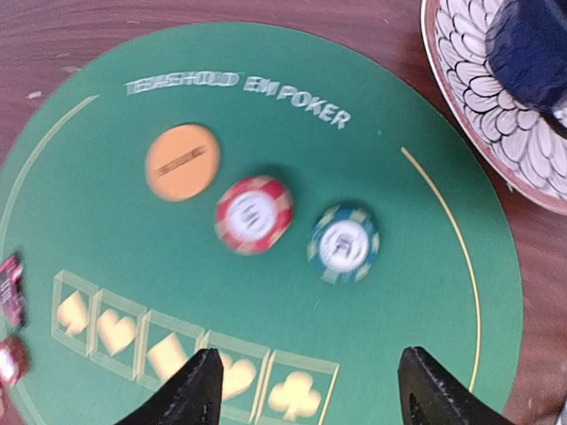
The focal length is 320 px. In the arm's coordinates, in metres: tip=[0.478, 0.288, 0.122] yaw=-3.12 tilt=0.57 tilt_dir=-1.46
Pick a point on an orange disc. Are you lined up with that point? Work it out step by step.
Orange disc: at (182, 159)
Going straight down, the gripper lands at: (319, 309)
Offset right in the image ~ -0.088 m
Offset up in the image ~ 0.096 m
Image right, in the arm's axes = (cos(yaw), sin(yaw)) = (cos(-3.12), sin(-3.12)) = (-1.000, -0.022)
Image up, in the arm's axes = (-sin(yaw), cos(yaw)) = (0.022, -1.000)
Move = offset right * image right + offset up * image up = -0.088 * (-1.000, -0.022) + 0.096 * (0.022, -1.000) = (0.090, -0.094) m
Target = tip + move = (0.478, 0.288) + (0.090, -0.094) = (0.568, 0.194) m
Length of the move = sqrt(0.090**2 + (-0.094)**2) = 0.130 m
Lined up (within 0.02 m)? 0.130 >= 0.02, so no
